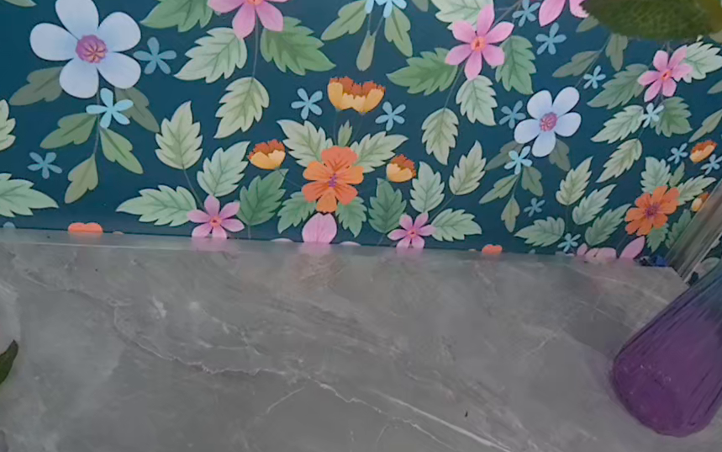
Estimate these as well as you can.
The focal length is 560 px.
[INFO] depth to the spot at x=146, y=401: 48 cm
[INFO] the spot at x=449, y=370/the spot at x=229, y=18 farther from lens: the spot at x=449, y=370
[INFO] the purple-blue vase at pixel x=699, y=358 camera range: 56 cm
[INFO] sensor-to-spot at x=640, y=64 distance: 65 cm
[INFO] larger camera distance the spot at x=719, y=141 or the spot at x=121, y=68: the spot at x=719, y=141
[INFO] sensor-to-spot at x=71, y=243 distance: 57 cm
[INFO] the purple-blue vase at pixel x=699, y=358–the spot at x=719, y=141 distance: 36 cm
